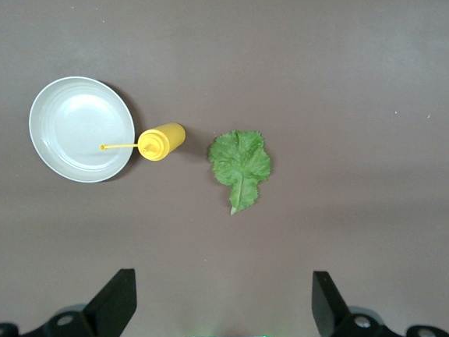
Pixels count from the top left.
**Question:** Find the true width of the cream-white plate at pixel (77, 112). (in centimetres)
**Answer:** Roughly 19.4 centimetres

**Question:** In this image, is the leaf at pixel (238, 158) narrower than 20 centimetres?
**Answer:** Yes

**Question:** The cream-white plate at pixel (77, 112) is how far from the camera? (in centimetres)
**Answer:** Roughly 57.2 centimetres

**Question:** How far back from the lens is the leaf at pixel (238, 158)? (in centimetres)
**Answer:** Roughly 58.1 centimetres

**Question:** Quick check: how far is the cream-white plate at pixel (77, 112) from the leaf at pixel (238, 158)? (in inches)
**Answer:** Roughly 12.6 inches

